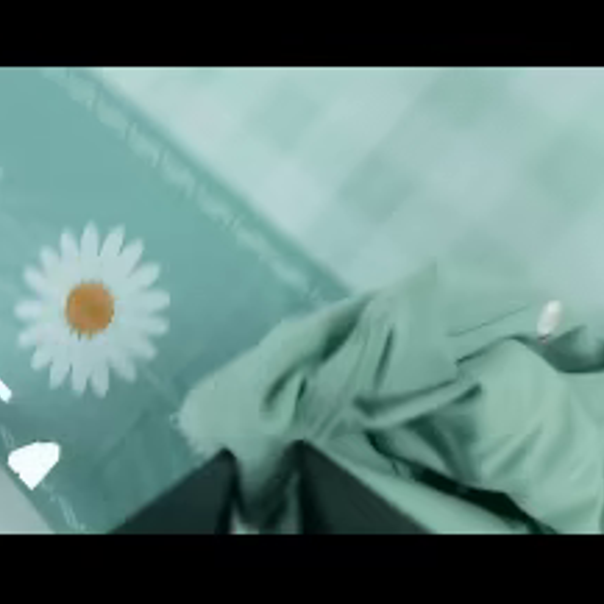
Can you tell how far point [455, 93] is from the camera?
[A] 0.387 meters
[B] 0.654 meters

[A]

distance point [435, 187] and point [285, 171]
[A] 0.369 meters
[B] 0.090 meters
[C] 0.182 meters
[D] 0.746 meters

[B]

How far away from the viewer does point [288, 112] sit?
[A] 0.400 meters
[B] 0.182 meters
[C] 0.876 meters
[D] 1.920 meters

[A]

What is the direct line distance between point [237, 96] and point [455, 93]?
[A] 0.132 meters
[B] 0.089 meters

[A]

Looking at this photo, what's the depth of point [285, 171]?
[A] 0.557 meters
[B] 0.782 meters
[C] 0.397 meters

[C]

